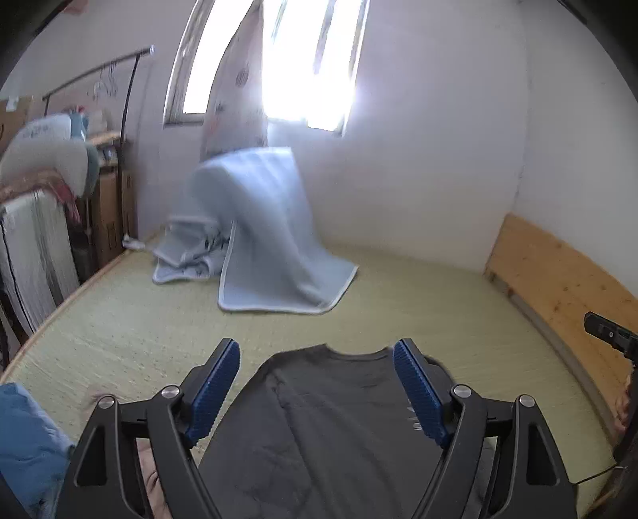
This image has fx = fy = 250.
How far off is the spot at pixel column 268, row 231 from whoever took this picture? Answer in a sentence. The depth of the spot at pixel column 268, row 231 is 0.790 meters.
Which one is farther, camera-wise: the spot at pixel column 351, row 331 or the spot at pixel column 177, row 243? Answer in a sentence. Depth comparison of the spot at pixel column 351, row 331 and the spot at pixel column 177, row 243: the farther is the spot at pixel column 177, row 243.
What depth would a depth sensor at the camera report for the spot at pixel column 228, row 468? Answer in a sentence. The depth of the spot at pixel column 228, row 468 is 0.290 meters.
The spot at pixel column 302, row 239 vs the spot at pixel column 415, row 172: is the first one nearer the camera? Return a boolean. true
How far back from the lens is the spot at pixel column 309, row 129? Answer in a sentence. The z-distance from the camera to the spot at pixel column 309, row 129 is 1.026 meters.
